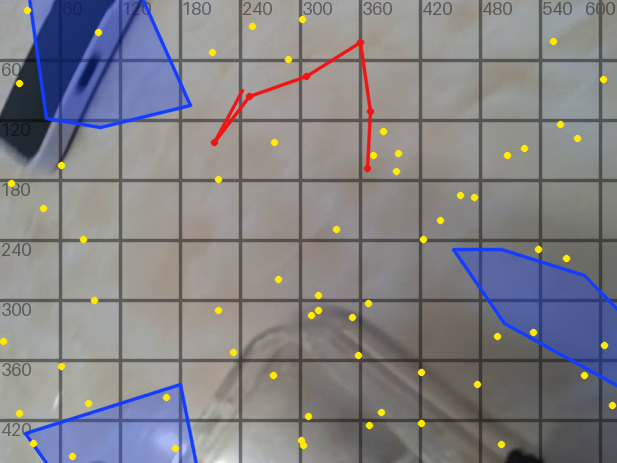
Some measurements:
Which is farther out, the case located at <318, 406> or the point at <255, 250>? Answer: The point at <255, 250>
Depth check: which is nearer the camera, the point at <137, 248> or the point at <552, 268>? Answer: The point at <552, 268>
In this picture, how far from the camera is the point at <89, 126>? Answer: About 8.3 in
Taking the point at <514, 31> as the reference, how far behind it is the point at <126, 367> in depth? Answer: About 1.8 in
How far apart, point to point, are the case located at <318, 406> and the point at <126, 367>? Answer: About 3.0 in
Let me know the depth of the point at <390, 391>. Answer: About 4.5 in
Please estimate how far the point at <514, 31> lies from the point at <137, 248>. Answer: About 5.6 in
